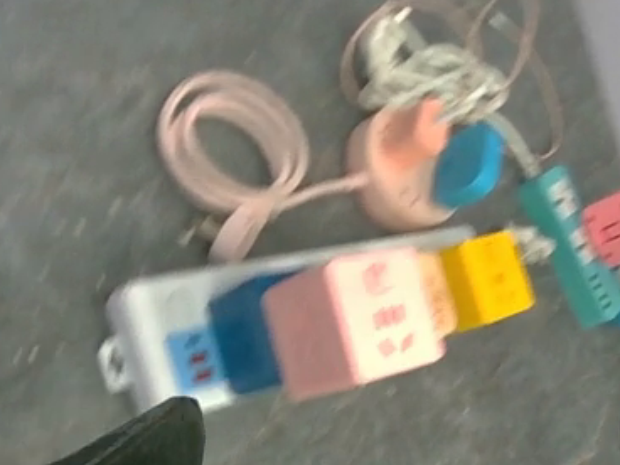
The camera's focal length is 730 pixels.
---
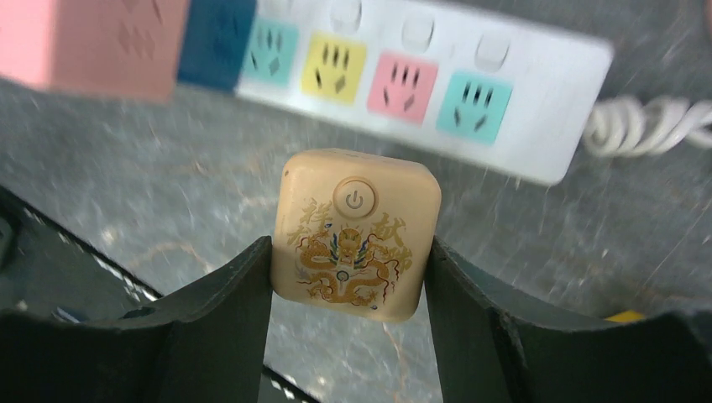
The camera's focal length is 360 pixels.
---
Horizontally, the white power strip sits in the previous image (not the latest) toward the left.
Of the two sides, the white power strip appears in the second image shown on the right.
